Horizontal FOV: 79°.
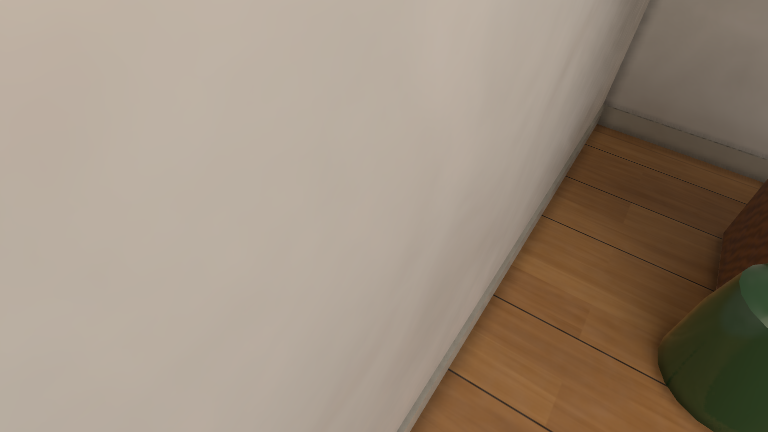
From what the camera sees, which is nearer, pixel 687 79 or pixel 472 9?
pixel 472 9

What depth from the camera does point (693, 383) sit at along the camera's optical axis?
107.0cm

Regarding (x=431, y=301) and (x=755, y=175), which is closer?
(x=431, y=301)

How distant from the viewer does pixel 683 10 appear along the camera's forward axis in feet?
5.571

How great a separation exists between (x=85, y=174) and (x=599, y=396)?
1225 mm

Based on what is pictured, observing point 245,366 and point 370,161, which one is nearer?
point 245,366

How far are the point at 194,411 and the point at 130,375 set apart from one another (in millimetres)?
65

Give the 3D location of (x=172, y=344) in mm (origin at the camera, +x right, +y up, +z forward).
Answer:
(-91, -55, 199)

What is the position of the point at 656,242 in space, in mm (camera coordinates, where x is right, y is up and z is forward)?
(896, -87, 1527)

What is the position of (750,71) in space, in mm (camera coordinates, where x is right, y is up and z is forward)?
(1330, 525, 1687)

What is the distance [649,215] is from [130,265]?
1786 millimetres

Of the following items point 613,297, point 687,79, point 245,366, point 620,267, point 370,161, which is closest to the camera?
point 245,366

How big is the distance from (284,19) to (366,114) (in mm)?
91

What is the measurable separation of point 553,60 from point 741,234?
1.151m

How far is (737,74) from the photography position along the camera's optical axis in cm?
171.2

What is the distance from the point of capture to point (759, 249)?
121.1 cm

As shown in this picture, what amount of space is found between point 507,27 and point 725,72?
179.9 centimetres

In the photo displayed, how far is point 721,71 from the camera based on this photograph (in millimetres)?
1734

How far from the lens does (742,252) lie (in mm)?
1315

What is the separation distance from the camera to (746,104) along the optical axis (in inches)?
68.76

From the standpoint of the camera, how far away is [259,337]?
263 mm

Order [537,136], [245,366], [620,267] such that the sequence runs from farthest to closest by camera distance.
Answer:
[620,267] → [537,136] → [245,366]

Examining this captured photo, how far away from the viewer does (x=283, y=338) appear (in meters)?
0.291
